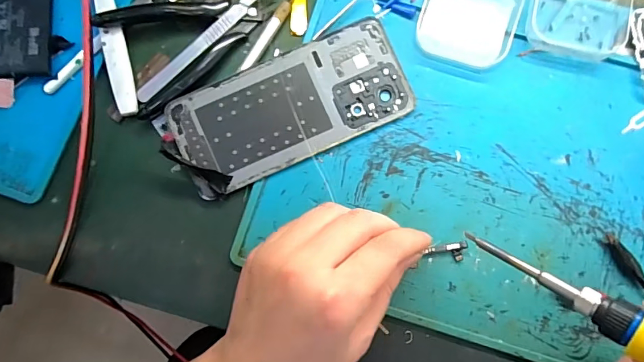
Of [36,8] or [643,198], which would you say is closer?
[643,198]

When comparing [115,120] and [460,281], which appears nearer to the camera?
[460,281]

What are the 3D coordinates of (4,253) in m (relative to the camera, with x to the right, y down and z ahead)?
(-0.210, 0.048, 0.283)

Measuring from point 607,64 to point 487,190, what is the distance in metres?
0.120

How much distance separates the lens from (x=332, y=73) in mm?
288

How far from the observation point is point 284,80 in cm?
28.7

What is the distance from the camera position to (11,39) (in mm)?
296

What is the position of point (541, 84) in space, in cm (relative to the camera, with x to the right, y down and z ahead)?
(15.1, -6.6, 28.8)

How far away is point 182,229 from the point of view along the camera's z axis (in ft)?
0.938

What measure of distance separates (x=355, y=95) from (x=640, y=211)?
20.2 centimetres

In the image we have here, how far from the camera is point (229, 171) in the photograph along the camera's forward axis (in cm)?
28.3

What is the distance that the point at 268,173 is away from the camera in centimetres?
28.4

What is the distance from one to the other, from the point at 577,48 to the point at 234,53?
23.6 centimetres

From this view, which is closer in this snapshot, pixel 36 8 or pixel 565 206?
pixel 565 206

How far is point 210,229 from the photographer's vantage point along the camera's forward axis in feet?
0.930

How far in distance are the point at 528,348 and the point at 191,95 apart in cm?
27.3

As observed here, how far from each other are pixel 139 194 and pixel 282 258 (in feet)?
0.424

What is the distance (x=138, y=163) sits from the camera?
11.45 inches

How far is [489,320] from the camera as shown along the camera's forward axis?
0.863 feet

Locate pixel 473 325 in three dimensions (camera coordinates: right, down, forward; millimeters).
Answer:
(97, 92, 263)

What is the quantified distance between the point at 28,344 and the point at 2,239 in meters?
0.964
